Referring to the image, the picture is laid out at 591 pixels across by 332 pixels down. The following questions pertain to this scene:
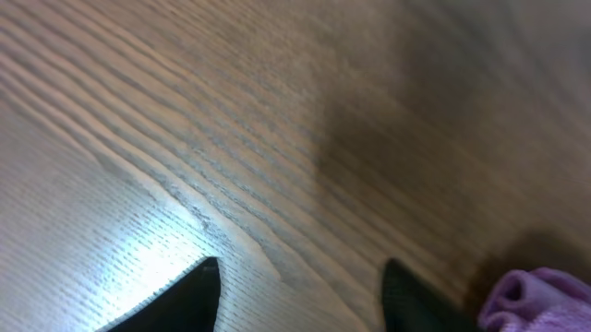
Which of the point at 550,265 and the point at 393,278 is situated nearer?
the point at 393,278

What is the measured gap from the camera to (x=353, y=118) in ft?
0.643

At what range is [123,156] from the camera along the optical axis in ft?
0.615

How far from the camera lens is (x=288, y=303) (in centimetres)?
19.5

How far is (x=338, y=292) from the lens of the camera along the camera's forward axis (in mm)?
197

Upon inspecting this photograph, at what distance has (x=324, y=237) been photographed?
0.642ft

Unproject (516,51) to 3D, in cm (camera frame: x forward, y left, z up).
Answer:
(20.2, -14.9, 7.9)

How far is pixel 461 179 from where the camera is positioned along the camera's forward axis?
20.1cm

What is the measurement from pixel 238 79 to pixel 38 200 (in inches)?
5.75

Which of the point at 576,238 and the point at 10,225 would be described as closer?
the point at 10,225

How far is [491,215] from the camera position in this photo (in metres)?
0.202

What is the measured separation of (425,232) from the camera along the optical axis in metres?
0.200

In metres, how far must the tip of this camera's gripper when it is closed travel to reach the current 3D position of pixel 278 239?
0.100

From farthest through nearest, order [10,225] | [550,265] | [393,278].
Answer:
[550,265] → [10,225] → [393,278]

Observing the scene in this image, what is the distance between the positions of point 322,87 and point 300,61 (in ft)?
0.072

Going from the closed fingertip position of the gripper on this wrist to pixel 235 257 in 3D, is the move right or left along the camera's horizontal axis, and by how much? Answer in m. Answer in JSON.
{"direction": "left", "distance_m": 0.040}

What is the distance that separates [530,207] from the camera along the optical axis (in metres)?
0.204

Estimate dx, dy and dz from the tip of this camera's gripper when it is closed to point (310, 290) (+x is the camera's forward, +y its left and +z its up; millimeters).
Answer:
(100, -9, -48)

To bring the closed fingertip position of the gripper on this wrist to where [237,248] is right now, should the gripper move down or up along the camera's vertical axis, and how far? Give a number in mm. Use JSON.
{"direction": "down", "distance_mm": 19}

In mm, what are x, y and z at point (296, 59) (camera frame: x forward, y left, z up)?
(193, 1, 69)

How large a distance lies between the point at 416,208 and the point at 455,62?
10.2 cm

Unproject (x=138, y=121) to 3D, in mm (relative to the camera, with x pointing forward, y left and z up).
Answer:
(188, 100, 29)

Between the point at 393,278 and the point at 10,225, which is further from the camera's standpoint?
the point at 10,225

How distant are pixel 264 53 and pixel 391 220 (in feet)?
0.451

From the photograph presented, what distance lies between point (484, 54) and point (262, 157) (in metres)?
0.164

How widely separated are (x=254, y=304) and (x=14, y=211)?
6.32 inches

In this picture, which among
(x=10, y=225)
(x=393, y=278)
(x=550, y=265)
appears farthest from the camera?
(x=550, y=265)
